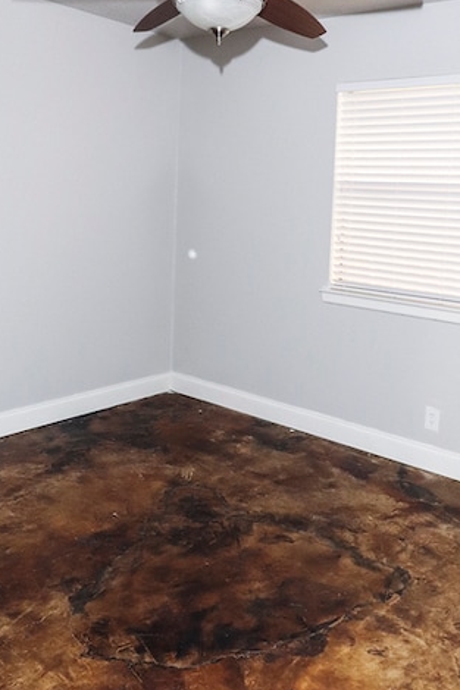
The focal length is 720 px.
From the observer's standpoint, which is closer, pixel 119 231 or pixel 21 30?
pixel 21 30

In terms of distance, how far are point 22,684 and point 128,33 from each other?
11.8ft

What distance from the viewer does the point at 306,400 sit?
4.43 m

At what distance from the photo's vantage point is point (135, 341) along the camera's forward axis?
16.0 feet

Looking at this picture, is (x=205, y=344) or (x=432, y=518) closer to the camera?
(x=432, y=518)

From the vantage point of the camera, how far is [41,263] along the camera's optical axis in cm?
421

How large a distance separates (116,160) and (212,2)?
255 cm

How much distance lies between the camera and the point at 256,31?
419 centimetres

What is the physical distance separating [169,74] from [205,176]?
732 millimetres

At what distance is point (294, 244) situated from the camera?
4312mm

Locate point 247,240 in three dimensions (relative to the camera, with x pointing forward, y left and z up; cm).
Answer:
(454, -11, 68)

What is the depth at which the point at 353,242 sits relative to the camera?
4097 millimetres

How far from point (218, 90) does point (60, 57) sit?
103 centimetres

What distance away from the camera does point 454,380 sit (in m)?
3.78

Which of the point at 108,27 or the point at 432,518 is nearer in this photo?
the point at 432,518

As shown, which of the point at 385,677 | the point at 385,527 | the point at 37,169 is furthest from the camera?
the point at 37,169

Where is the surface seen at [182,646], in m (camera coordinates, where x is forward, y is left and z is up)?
(2.44, 0.15, -0.96)

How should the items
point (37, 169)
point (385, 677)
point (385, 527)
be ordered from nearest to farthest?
point (385, 677) < point (385, 527) < point (37, 169)

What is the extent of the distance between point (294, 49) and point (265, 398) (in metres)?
2.17

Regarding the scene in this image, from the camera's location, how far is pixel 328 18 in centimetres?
385

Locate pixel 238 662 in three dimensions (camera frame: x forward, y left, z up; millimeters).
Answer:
(2367, -30, -980)

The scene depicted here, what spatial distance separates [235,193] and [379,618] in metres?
2.77

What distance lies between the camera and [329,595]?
9.01 ft
